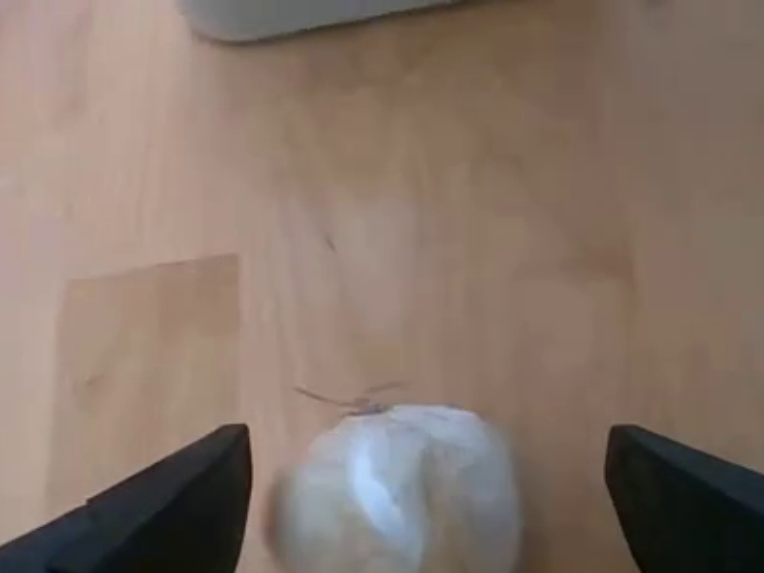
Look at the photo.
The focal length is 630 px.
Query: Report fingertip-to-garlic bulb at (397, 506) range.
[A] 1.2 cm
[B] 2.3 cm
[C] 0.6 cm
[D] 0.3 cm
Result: B
